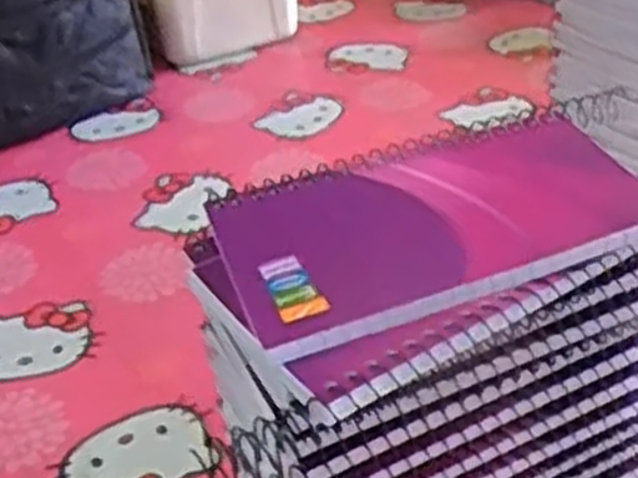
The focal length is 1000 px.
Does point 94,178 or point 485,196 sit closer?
point 485,196

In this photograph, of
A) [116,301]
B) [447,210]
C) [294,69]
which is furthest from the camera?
[294,69]

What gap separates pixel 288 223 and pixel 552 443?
0.373 ft

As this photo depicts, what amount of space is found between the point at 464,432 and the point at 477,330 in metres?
0.046

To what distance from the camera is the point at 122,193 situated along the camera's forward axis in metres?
0.791

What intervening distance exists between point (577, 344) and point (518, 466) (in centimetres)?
4.7

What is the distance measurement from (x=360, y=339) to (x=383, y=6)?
0.896 meters

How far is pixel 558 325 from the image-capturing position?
29.7 centimetres

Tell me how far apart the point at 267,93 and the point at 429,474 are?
665 mm

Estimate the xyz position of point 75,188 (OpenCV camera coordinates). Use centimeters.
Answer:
(-18.9, -4.0, 81.3)

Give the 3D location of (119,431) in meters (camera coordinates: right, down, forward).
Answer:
(-0.112, 0.109, 0.585)

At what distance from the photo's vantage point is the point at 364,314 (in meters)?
0.277

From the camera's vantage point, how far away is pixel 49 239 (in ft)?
2.477

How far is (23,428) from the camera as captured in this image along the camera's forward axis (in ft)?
1.942

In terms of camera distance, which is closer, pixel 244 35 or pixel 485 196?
pixel 485 196

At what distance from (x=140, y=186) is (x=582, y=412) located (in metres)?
0.536

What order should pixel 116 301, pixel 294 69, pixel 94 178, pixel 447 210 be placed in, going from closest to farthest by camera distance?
pixel 447 210, pixel 116 301, pixel 94 178, pixel 294 69

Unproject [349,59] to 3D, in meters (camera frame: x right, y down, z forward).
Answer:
(0.031, -0.177, 0.983)

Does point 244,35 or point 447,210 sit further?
point 244,35

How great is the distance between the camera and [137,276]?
0.695 m

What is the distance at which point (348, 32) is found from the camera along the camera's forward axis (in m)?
1.047

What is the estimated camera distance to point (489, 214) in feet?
1.011

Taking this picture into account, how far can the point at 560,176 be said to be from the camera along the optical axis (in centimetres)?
31.9
